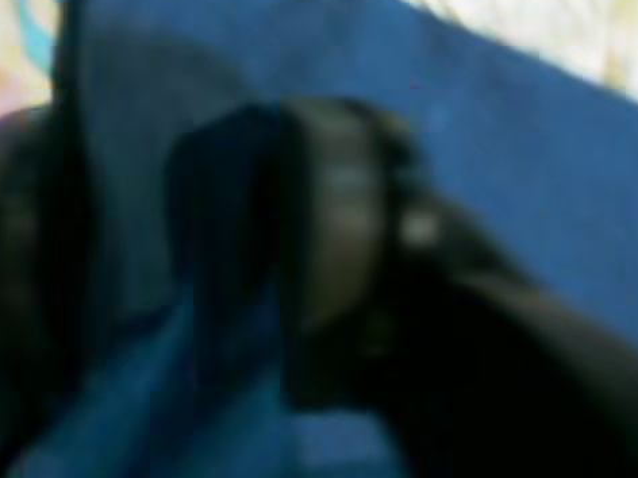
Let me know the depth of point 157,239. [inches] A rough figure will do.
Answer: 4 inches.
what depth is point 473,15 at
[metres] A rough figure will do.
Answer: 0.13 metres.
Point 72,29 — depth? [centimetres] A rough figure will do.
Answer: 10 centimetres.
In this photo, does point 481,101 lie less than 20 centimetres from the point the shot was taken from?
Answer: Yes.
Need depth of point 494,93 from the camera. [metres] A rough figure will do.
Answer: 0.13 metres.
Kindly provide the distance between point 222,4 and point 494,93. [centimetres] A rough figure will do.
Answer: 5 centimetres.
